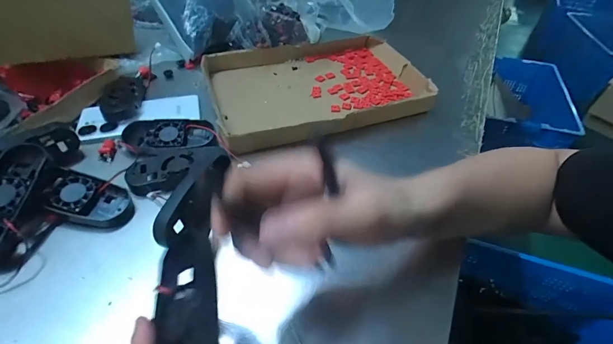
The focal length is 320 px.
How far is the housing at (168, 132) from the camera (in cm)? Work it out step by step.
Edge pixels: (120, 136), (214, 136)
Physical size across the line of sight: about 12.2 cm
Apparent size = 214 - 120 = 94 px
Depth = focal length * physical size / apparent size = 320 * 12.2 / 94 = 41.5 cm
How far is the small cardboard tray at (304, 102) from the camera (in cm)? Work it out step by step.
Edge pixels: (220, 133), (437, 87)
Physical size across the line of sight: about 34.7 cm
Apparent size = sqrt((437 - 220)^2 + (133 - 87)^2) = 222 px
Depth = focal length * physical size / apparent size = 320 * 34.7 / 222 = 50.0 cm
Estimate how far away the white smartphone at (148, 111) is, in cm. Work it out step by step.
Edge pixels: (76, 126), (200, 111)
Physical size across the line of sight: about 17.8 cm
Apparent size = sqrt((200 - 76)^2 + (126 - 111)^2) = 125 px
Depth = focal length * physical size / apparent size = 320 * 17.8 / 125 = 45.6 cm
